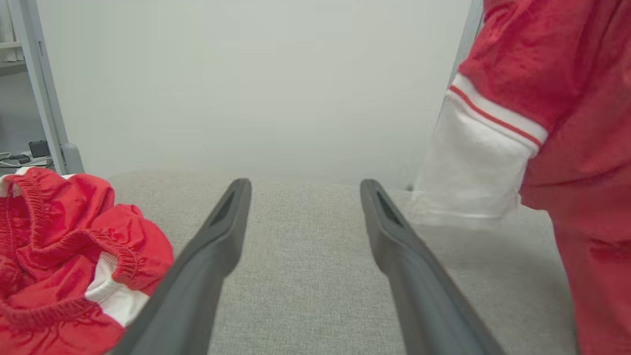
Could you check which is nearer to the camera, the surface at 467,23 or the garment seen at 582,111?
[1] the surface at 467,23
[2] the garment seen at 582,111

2

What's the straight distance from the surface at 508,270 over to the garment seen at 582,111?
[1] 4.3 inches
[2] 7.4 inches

2

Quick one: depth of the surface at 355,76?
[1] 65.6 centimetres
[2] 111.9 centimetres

1

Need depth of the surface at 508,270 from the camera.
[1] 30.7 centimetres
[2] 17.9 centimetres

1

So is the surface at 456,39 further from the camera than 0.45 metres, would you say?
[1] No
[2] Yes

2

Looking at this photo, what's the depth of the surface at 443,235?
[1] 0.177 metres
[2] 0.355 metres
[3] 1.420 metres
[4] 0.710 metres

2

